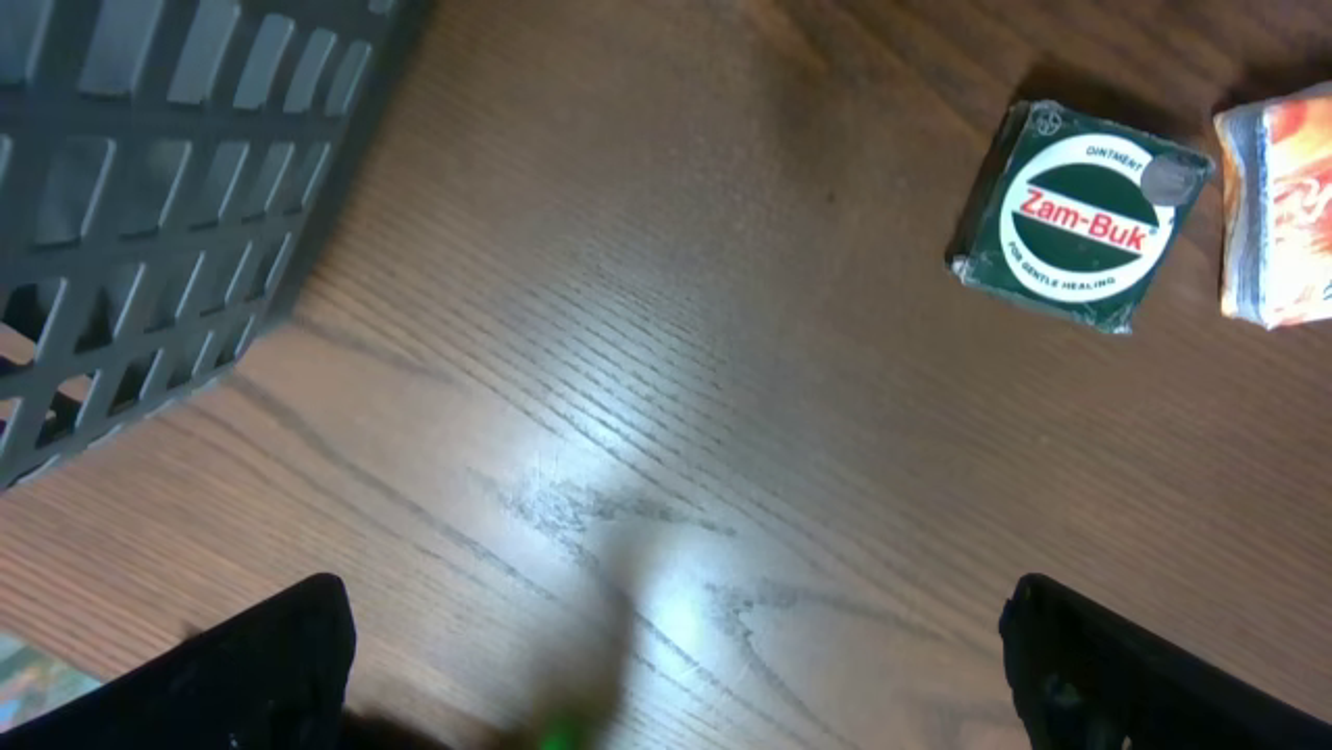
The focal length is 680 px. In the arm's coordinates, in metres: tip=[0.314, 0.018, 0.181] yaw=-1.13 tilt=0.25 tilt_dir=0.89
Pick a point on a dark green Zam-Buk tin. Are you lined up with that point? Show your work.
Dark green Zam-Buk tin: at (1089, 188)
Spot straight below the gripper: (719, 350)
Offset right in the picture ≈ 0.124 m
Offset up in the picture ≈ 0.066 m
Picture right, in the arm's axes = (cos(yaw), sin(yaw)) = (cos(-1.13), sin(-1.13)) = (0.427, -0.904)
Picture up, in the arm's axes = (-sin(yaw), cos(yaw)) = (0.904, 0.427)
Move = offset right · picture right + offset up · picture up = 0.124 · (0.427, -0.904) + 0.066 · (0.904, 0.427) = (0.113, -0.084) m
Goal = tip + move = (0.314, 0.018) + (0.113, -0.084) = (0.427, -0.066) m
Distance to move = √(0.113² + (-0.084)²) = 0.141 m
Lined up (within 0.02 m)? 0.141 ≥ 0.02, so no
